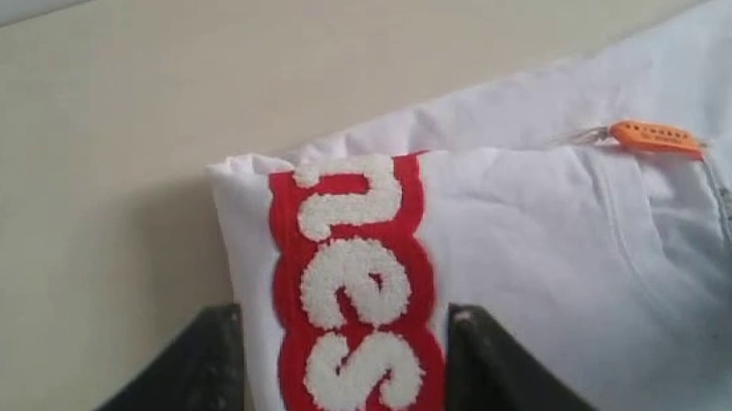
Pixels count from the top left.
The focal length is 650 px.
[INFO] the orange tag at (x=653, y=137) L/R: right
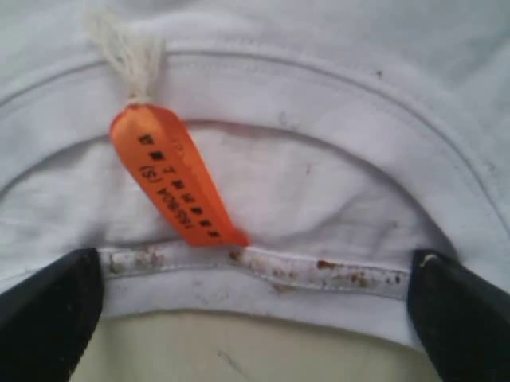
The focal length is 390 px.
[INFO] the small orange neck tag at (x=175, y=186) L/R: left
